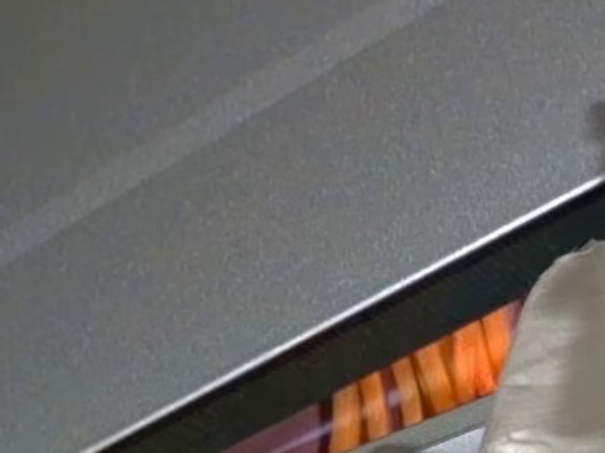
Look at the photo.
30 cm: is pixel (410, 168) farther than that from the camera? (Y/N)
N
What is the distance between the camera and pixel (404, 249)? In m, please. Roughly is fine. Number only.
0.12
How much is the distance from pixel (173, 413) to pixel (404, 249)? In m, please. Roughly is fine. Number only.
0.04
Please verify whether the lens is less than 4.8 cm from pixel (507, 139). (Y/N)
N
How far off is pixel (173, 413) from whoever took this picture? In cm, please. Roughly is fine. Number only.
13
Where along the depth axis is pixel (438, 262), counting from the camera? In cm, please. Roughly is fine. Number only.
11
